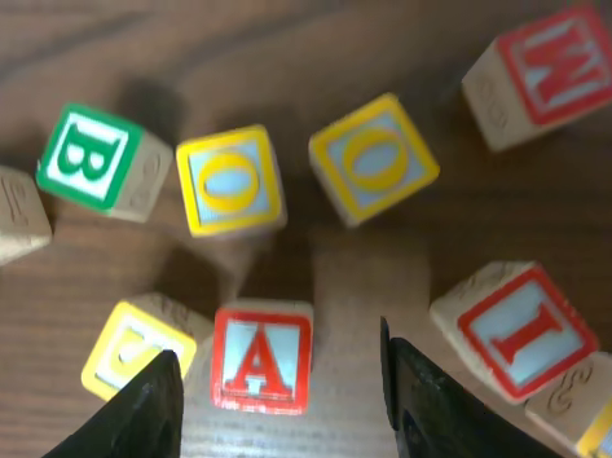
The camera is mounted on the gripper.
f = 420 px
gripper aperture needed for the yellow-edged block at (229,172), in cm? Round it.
Best guess: 3 centimetres.

